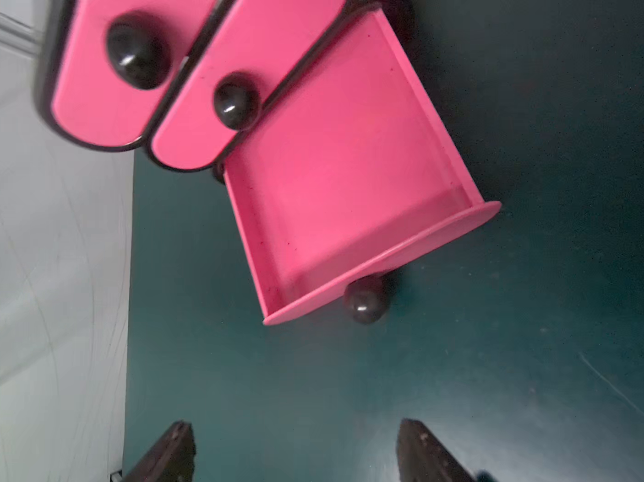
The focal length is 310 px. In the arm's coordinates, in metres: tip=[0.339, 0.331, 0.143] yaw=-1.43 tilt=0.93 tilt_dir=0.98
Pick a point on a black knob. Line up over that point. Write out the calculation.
Black knob: pixel (137, 48)
Going straight down, the gripper lands at: (443, 375)
Error right in the picture: about -0.071 m
Error up in the picture: about 0.148 m
Picture right, in the arm's axes = (cos(yaw), sin(yaw)) = (cos(-1.43), sin(-1.43)) = (0.140, -0.990)
Picture up, in the arm's axes = (-sin(yaw), cos(yaw)) = (0.990, 0.140)
Move = error right * picture right + error up * picture up = -0.071 * (0.140, -0.990) + 0.148 * (0.990, 0.140) = (0.137, 0.091) m
Target = tip + move = (0.339, 0.331) + (0.137, 0.091) = (0.476, 0.422) m
Distance to move = sqrt(0.137^2 + 0.091^2) = 0.164 m
Lined up already (within 0.02 m)? 0.164 >= 0.02, so no
